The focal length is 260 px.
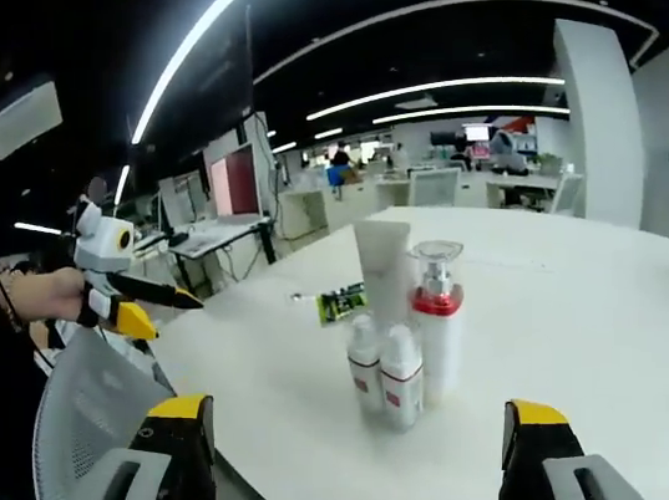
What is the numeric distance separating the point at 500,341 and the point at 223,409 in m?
0.375

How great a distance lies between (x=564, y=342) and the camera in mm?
237

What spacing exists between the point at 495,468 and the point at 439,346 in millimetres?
131

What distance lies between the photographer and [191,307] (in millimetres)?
326

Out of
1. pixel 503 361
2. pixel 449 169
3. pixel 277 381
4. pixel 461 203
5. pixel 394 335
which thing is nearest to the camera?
pixel 394 335

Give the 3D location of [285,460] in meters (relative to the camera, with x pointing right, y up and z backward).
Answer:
(-0.051, -0.201, -0.190)

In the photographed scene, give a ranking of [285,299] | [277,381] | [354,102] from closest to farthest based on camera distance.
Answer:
1. [277,381]
2. [285,299]
3. [354,102]

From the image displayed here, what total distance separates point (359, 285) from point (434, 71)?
4.855 meters

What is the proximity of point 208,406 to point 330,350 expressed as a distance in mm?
278

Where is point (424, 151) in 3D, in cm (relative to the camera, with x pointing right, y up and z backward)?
(192.3, 222.3, -526.8)

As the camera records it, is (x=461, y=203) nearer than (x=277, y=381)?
No

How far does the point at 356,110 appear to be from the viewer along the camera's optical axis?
5353mm

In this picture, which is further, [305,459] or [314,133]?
[314,133]

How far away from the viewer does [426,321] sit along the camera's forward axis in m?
0.193

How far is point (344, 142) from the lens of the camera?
5736 mm

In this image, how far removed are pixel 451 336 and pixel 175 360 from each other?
0.451 meters

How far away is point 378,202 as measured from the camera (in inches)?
110.11

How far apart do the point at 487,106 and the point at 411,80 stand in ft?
5.925

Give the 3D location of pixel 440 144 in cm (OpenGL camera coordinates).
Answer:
(222.0, 232.3, -502.2)

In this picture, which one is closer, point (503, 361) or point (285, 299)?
point (503, 361)

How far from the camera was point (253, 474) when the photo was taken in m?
0.175

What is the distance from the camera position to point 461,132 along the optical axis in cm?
454.6

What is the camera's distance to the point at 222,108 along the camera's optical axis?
622 millimetres
